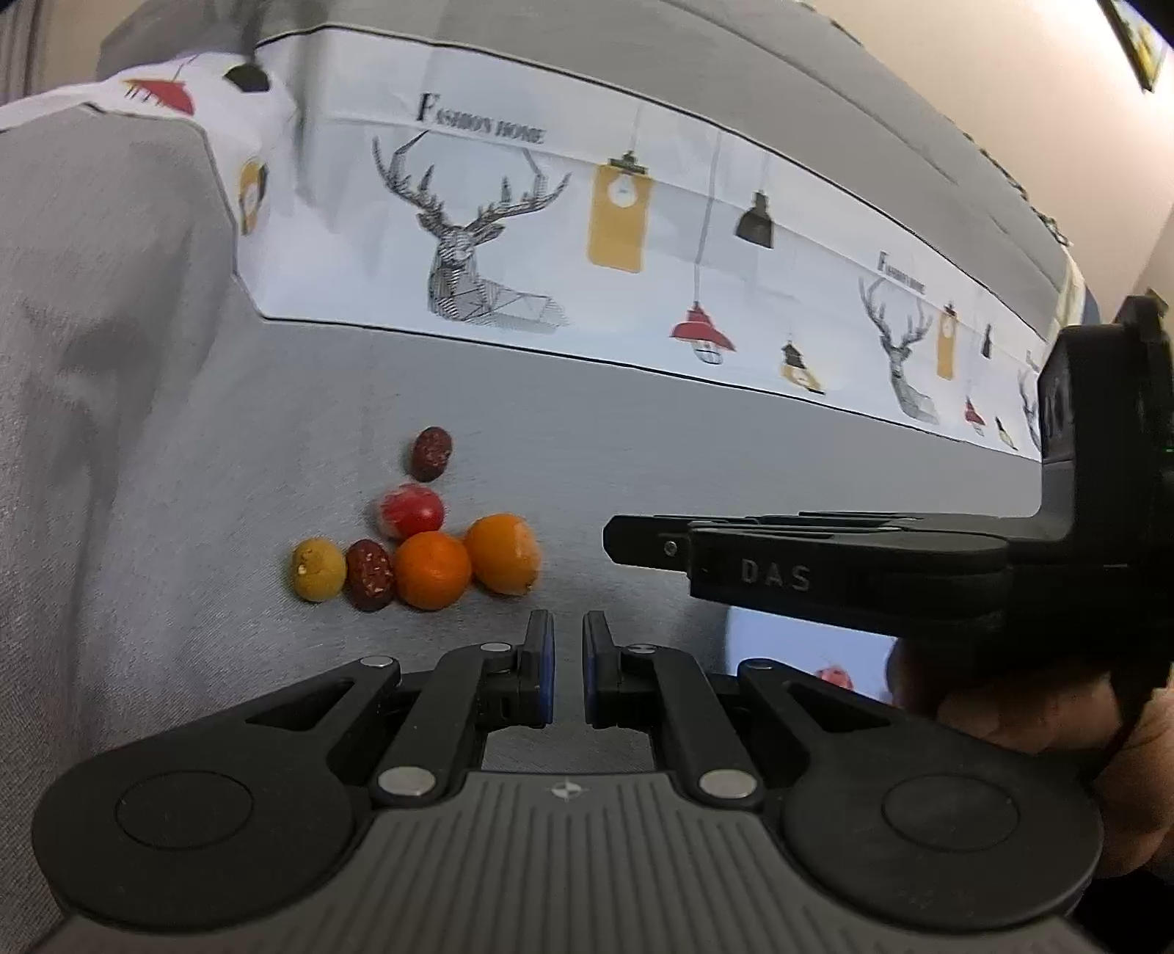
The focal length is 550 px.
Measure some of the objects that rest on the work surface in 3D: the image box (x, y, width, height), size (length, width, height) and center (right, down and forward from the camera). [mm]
- small yellow fruit: [291, 537, 56, 65], [23, 23, 23], [-119, 44, 221] mm
- brown dried date: [346, 539, 49, 73], [27, 21, 18], [-100, 46, 232] mm
- orange fruit: [393, 531, 80, 80], [34, 30, 26], [-72, 46, 243] mm
- orange fruit: [464, 513, 78, 83], [38, 29, 29], [-41, 41, 263] mm

